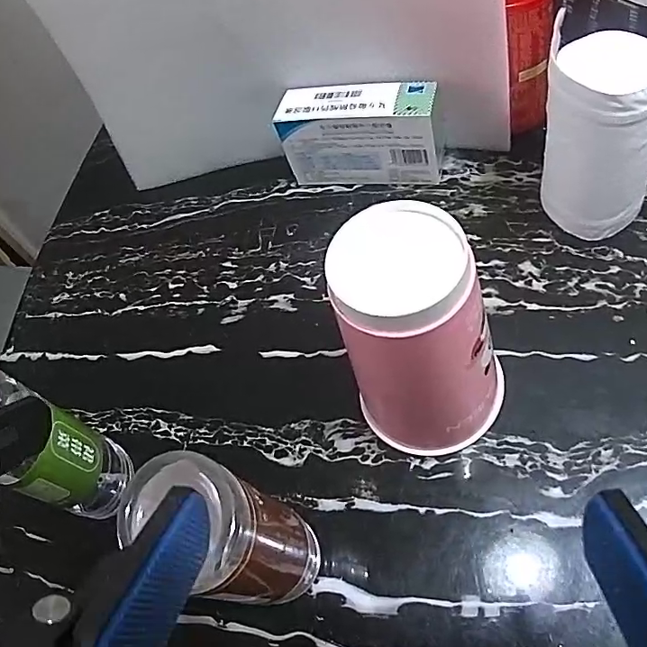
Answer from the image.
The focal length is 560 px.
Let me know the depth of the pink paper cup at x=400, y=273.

21.9 centimetres

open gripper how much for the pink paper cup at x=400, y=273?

6.2 centimetres

